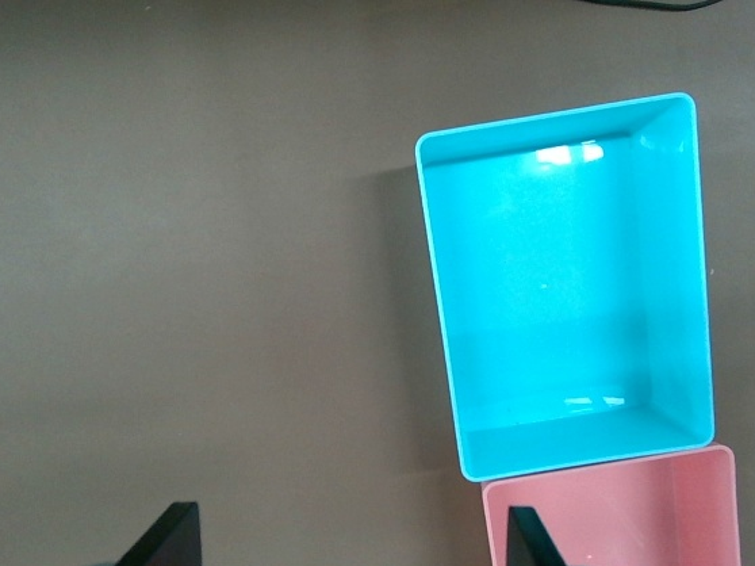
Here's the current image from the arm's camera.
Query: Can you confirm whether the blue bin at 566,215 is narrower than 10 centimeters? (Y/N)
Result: N
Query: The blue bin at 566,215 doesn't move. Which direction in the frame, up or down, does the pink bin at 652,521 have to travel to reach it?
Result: up
